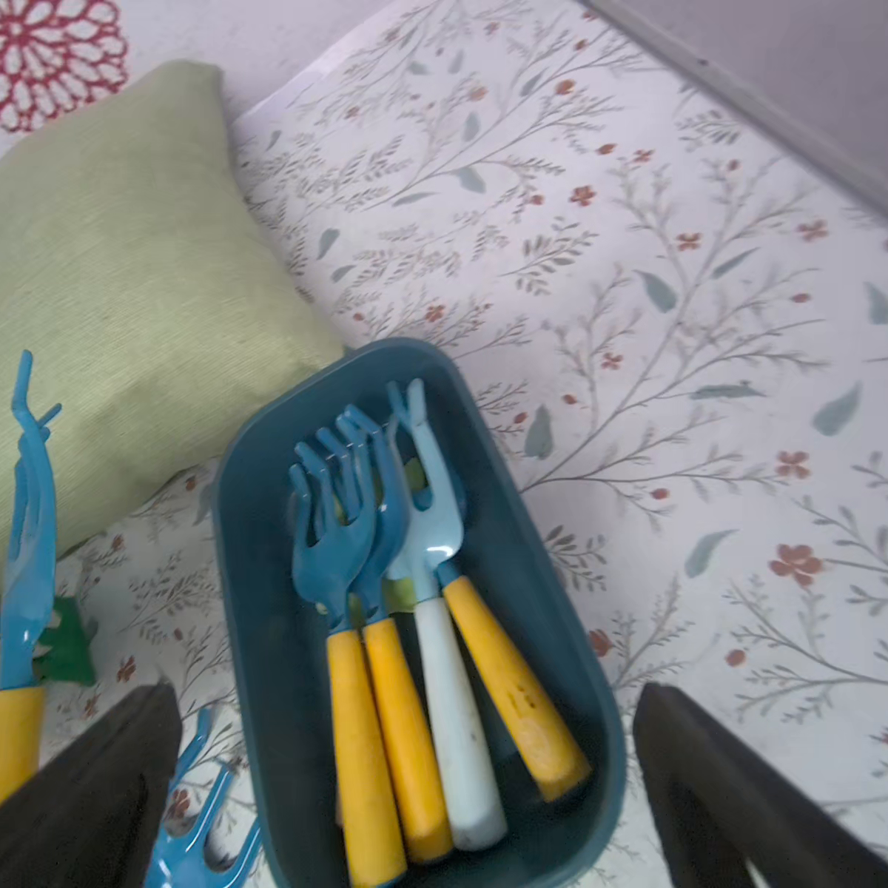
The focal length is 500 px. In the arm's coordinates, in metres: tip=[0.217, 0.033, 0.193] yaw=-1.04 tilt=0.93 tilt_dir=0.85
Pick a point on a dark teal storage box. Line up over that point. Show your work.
Dark teal storage box: pixel (556, 840)
Going straight down, the gripper lands at: (548, 684)
Gap right in the image ≈ 0.004 m
Gap up in the image ≈ -0.052 m
Image right, in the arm's axes = (cos(yaw), sin(yaw)) = (cos(-1.04), sin(-1.04)) = (0.506, -0.862)
Image up, in the arm's axes = (-sin(yaw), cos(yaw)) = (0.862, 0.506)
Move = gap right × image right + gap up × image up = 0.004 × (0.506, -0.862) + (-0.052) × (0.862, 0.506) = (-0.043, -0.030) m
New position = tip + move = (0.217, 0.033) + (-0.043, -0.030) = (0.174, 0.003) m
Distance to move = √((-0.043)² + (-0.030)²) = 0.052 m
Lined up before moving (within 0.02 m)? 0.052 ≥ 0.02, so no
